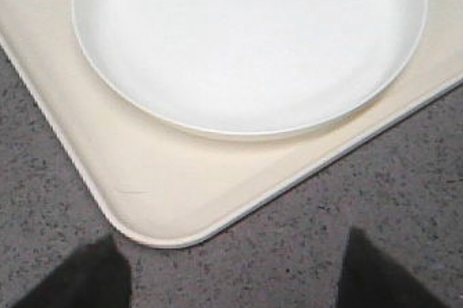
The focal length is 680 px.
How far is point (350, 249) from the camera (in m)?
0.120
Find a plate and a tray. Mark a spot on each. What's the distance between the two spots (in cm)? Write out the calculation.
Plate: at (250, 4), depth ≈ 36.9 cm
Tray: at (167, 185), depth ≈ 31.4 cm
Difference across the image ≈ 10.2 cm
Depth difference = 36.9 − 31.4 = 5.5 cm
Straight-line distance = √(difference across the image² + depth difference²) = √(10.2² + 5.5²) = 11.6 cm
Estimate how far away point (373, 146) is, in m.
0.321
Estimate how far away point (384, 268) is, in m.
0.107
